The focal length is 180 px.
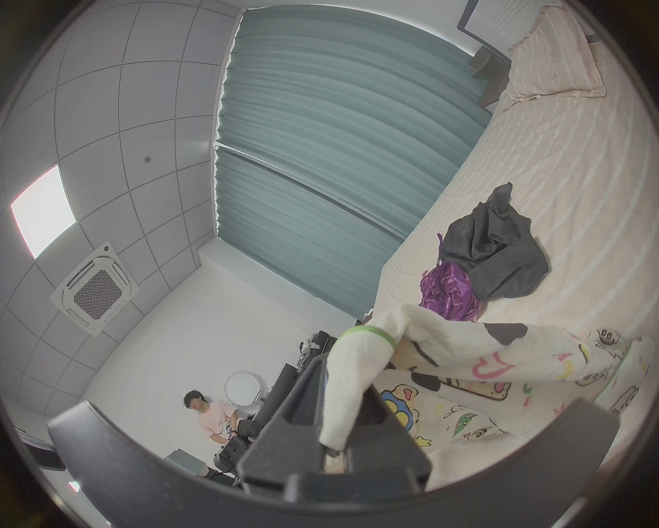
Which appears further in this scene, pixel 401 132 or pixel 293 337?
pixel 293 337

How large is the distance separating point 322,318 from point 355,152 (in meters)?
2.17

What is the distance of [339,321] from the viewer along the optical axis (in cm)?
263.6

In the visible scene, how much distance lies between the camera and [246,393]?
185.8 centimetres

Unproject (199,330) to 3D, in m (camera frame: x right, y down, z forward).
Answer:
(-1.897, 0.971, 2.161)

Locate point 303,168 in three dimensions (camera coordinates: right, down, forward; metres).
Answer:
(-0.261, -0.960, 1.651)

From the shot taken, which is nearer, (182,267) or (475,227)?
(475,227)

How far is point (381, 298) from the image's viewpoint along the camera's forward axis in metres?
1.26

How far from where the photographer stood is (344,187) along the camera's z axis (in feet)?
5.37

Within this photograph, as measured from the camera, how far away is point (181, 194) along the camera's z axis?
5.764ft

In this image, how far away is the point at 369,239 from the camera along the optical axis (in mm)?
1906

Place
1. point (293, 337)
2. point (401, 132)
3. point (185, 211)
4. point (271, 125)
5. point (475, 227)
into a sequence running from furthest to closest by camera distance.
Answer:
point (293, 337) > point (185, 211) > point (271, 125) > point (401, 132) > point (475, 227)

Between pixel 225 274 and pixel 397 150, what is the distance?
281.0cm

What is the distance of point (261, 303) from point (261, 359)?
84.0cm

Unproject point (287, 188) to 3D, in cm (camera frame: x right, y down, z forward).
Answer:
(-46.2, -84.1, 185.5)

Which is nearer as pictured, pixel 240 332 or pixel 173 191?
pixel 173 191

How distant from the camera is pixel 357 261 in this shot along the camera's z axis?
2.15 metres

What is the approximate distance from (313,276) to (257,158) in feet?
5.54

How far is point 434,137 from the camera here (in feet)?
3.60

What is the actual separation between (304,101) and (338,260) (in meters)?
1.76

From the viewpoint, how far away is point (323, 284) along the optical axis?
260.1 centimetres

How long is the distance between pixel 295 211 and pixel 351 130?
106.3cm

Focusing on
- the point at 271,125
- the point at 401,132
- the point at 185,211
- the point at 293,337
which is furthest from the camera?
the point at 293,337
